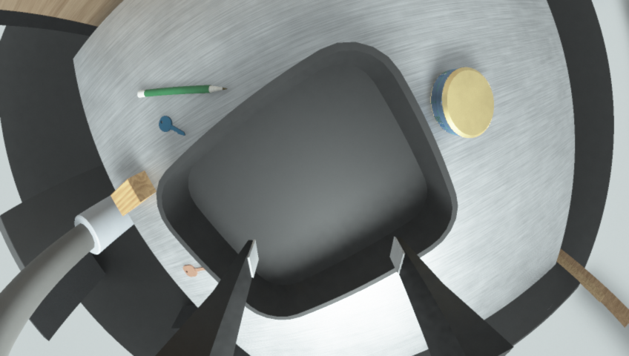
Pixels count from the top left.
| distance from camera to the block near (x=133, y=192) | 226 mm |
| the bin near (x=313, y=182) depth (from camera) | 266 mm |
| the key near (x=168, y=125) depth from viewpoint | 240 mm |
